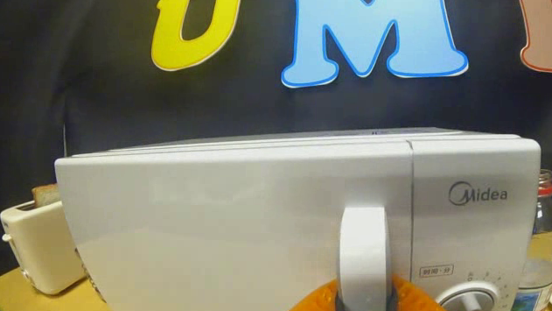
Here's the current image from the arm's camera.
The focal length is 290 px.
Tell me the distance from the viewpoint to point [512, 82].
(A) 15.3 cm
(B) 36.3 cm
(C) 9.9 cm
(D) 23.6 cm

B

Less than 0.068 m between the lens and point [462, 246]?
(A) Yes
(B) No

B

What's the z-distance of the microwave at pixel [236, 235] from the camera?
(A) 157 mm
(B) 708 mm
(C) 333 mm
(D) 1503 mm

A

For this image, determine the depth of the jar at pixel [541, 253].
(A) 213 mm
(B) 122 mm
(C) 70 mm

B

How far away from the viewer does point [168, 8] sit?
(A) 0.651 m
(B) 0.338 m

A

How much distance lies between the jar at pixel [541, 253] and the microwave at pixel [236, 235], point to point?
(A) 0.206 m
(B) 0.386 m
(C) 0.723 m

A

